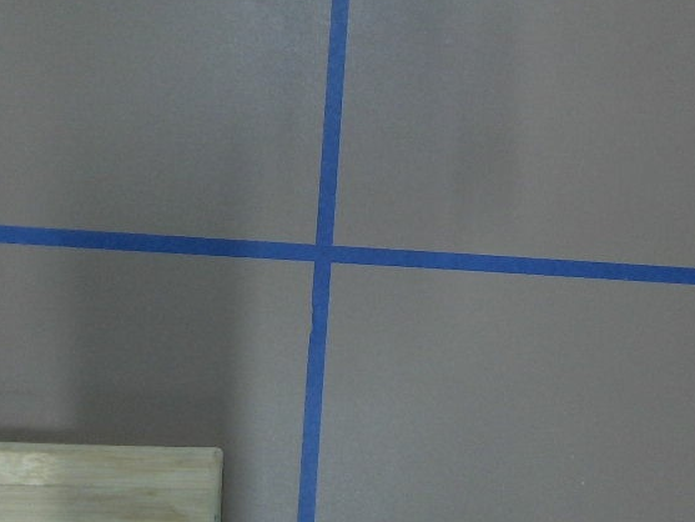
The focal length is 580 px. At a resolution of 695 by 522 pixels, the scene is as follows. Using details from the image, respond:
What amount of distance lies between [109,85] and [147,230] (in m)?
0.087

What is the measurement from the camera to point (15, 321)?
0.332m

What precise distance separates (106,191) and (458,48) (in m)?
0.223

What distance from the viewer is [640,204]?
0.347m

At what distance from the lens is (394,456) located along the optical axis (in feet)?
1.114

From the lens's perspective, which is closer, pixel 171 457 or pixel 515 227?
pixel 171 457

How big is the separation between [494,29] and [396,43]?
60 mm

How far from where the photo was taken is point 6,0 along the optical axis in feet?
1.094

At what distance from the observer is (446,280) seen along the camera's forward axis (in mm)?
342

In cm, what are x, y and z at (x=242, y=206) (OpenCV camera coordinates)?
(-6.1, -3.2, 33.8)

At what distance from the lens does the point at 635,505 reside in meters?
0.345

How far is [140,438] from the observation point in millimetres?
333

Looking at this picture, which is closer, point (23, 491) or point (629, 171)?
point (23, 491)

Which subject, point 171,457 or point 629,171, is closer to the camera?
point 171,457

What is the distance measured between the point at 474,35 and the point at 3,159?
0.931 ft

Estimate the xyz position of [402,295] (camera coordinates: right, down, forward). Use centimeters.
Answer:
(3.2, 2.0, 34.1)

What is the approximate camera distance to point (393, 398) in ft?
1.115

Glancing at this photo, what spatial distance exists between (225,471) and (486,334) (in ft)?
0.565

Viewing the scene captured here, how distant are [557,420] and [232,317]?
202 millimetres

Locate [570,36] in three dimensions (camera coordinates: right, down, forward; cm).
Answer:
(13.5, -13.5, 34.6)

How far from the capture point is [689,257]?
348 millimetres
